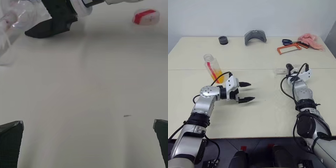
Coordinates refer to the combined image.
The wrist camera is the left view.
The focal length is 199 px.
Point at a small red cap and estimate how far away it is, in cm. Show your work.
Pixel: (146, 17)
Edge pixels: (133, 17), (159, 17)
Span in pixels = 159 - 133 = 26 px
True span ~ 4.1 cm
Depth = focal length * true span / span in pixels = 199 * 4.1 / 26 = 31.4 cm
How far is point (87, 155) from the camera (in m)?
0.16
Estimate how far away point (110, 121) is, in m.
0.18
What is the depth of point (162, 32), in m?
0.28
